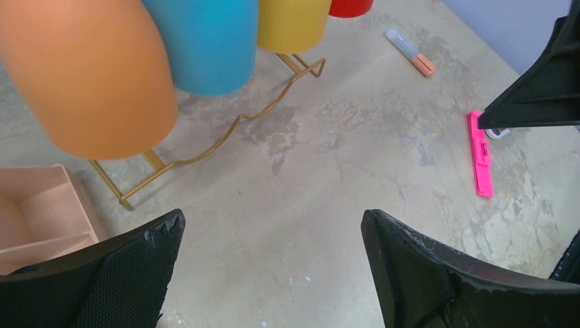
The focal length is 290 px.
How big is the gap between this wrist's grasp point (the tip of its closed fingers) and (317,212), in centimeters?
25.2

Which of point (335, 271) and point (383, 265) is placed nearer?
point (383, 265)

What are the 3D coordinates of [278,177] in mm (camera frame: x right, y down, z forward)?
(-21, 14, 402)

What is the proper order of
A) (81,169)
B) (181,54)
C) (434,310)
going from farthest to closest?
(81,169), (181,54), (434,310)

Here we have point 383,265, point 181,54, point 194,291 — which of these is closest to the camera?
point 383,265

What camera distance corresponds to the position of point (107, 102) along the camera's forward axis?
15.2 cm

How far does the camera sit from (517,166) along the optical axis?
20.11 inches

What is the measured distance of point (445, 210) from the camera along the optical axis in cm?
44.2

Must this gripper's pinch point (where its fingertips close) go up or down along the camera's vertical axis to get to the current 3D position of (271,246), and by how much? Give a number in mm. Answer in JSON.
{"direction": "down", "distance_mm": 74}

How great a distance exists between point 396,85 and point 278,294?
15.61 inches

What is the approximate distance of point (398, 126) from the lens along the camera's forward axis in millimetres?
484

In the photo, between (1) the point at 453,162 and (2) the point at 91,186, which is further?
(1) the point at 453,162

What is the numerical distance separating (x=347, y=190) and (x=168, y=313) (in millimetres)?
265

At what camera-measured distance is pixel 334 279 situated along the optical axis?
365 mm

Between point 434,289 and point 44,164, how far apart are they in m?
0.425

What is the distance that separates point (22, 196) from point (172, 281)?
0.184 meters

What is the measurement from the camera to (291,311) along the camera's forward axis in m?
0.340

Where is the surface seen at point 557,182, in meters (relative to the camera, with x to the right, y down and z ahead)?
(0.468, 0.027, 0.518)

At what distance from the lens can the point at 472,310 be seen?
2.66 inches

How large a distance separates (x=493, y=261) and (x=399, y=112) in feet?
0.875

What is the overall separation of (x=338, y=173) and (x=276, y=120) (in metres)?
0.120

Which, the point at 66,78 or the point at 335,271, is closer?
the point at 66,78

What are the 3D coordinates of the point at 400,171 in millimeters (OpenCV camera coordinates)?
(163, 7, 451)

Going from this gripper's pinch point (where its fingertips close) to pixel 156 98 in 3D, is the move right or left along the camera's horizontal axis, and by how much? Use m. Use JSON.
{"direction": "left", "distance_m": 0.075}

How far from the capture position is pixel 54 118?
0.503 feet

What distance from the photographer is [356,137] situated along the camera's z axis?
458 mm

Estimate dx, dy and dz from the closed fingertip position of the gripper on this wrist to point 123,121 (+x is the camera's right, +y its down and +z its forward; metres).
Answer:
(-0.088, -0.051, 0.016)
